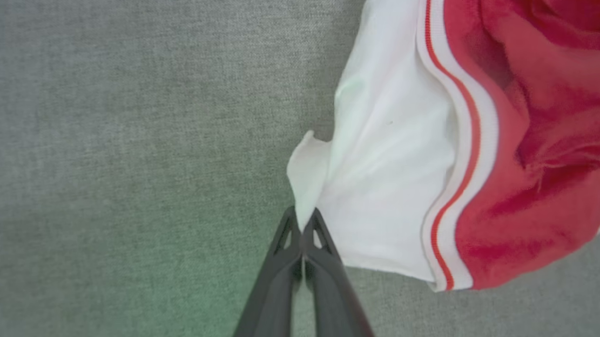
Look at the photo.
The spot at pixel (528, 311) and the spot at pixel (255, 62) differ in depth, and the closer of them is the spot at pixel (255, 62).
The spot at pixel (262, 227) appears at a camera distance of 4.7 in.
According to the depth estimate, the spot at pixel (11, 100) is 4.3 in from the camera.
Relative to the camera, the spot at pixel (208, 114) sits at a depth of 4.7 in.
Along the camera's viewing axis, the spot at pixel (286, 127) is 4.8 in out.
